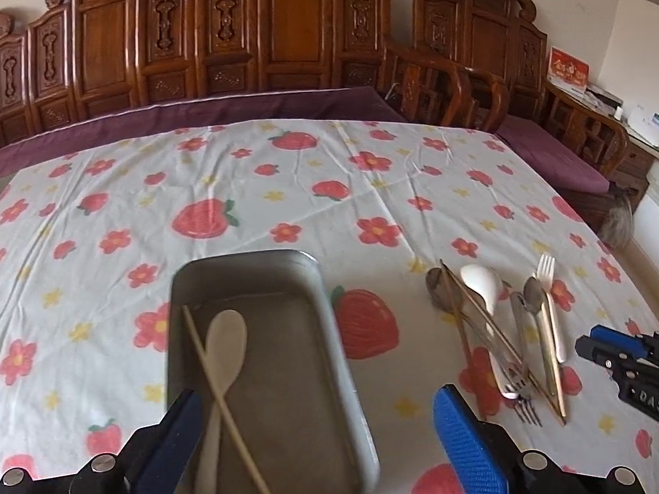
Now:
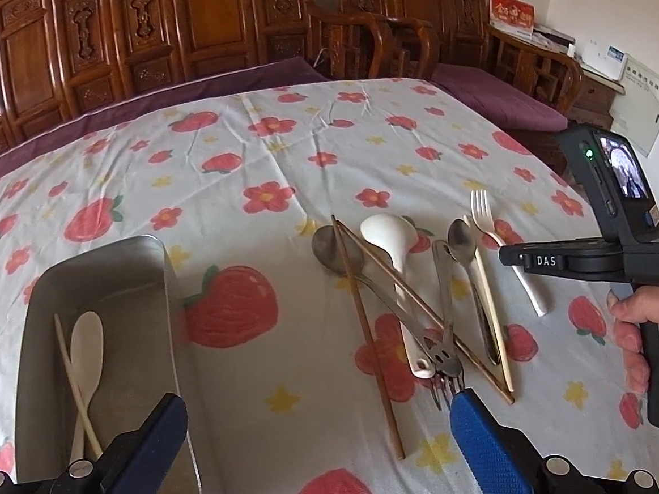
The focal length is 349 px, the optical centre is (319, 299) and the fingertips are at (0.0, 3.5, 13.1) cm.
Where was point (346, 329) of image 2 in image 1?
[452, 355]
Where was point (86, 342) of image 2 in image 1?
[224, 338]
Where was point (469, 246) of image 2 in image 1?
[538, 300]
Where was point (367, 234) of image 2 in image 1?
[466, 280]
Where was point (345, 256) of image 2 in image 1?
[452, 296]
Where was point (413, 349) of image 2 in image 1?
[501, 376]
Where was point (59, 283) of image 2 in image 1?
[197, 278]
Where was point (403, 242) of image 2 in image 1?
[494, 291]
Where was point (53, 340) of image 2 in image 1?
[183, 330]
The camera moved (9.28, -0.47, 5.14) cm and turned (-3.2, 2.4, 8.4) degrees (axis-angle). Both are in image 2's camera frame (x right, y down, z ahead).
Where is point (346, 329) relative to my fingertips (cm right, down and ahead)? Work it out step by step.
Match in image 1: (452, 355)
Lens distortion: too large to triangulate
Estimated depth ~ 25.3 cm
Right of the camera = (x - centre x) * depth / focal length = (346 - 319) * 25.3 / 349 = 2.0 cm
Down from the camera = (y - centre y) * depth / focal length = (329 - 299) * 25.3 / 349 = 2.2 cm
From the fingertips = (right, down, depth) - fingertips = (2.0, 2.2, 25.3) - (0.0, 3.5, 13.1) = (2.0, -1.3, 12.2) cm
Between the fingers? no
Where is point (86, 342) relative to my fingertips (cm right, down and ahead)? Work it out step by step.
Match in image 1: (224, 338)
Lens distortion: too large to triangulate
Estimated depth ~ 21.5 cm
Right of the camera ~ -17.2 cm
Down from the camera ~ 3.2 cm
From the fingertips = (right, down, depth) - fingertips = (-17.2, 3.2, 21.5) - (0.0, 3.5, 13.1) = (-17.2, -0.3, 8.4) cm
Between the fingers? no
